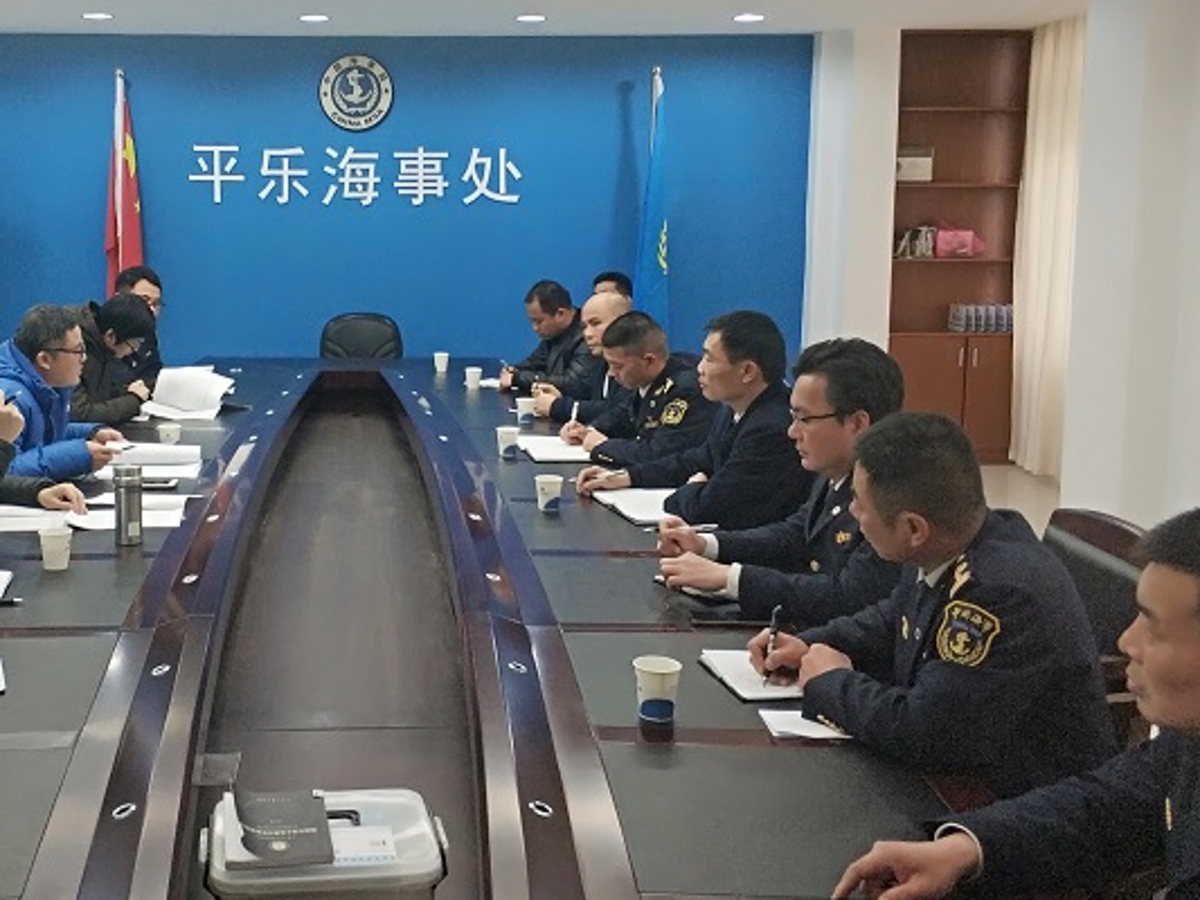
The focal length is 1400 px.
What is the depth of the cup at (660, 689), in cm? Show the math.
Edges: (657, 655), (658, 725)
Real span ≈ 11.1 cm
Span in the image = √((658 - 657)² + (725 - 655)²) = 70 px
Depth = focal length · real span / span in the image = 1400 · 11.1 / 70 = 222.0 cm
